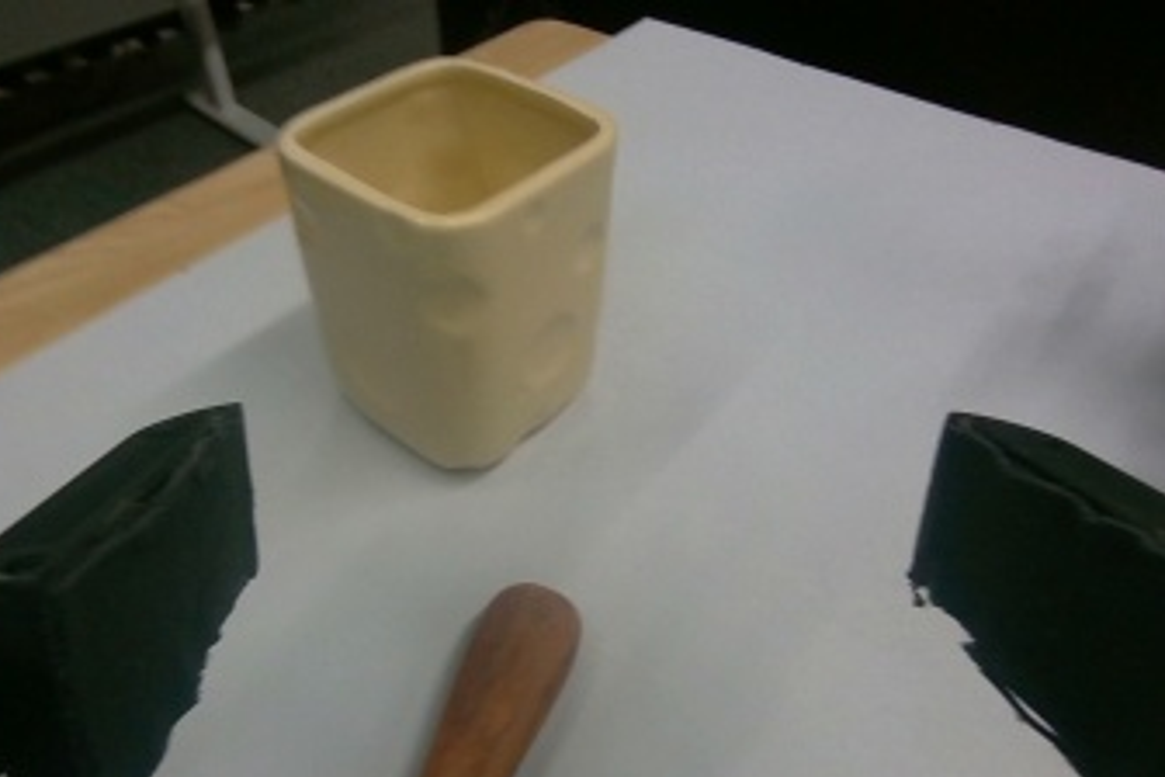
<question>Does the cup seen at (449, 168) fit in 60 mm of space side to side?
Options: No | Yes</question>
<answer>No</answer>
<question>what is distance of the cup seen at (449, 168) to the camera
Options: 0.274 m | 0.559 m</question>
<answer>0.274 m</answer>
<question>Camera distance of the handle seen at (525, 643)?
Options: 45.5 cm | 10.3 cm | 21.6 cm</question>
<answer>21.6 cm</answer>
